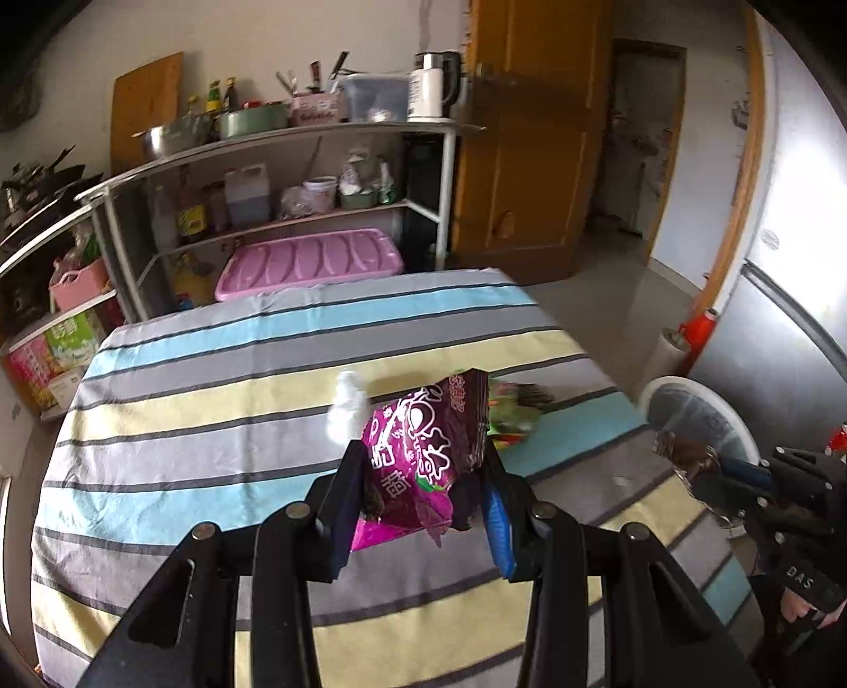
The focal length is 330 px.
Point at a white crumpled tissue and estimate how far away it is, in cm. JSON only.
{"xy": [347, 405], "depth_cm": 22.1}
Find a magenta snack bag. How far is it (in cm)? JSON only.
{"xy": [424, 445], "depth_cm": 9.7}
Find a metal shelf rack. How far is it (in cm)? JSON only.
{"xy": [309, 132], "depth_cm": 67.0}
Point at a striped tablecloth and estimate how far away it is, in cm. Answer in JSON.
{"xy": [212, 424], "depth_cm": 22.5}
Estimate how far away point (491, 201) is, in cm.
114.0
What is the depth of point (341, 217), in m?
1.122
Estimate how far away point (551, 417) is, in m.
0.251
